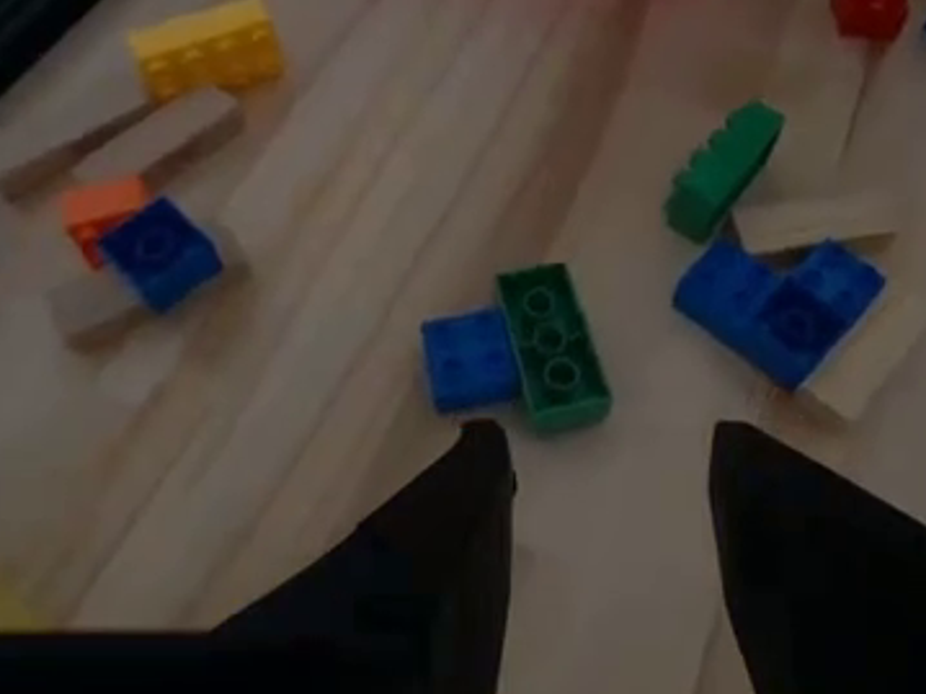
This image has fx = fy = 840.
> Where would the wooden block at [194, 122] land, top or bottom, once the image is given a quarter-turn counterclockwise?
Bottom
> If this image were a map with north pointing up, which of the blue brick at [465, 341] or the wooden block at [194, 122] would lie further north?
The wooden block
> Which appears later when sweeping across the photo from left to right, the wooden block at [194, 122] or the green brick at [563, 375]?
The green brick
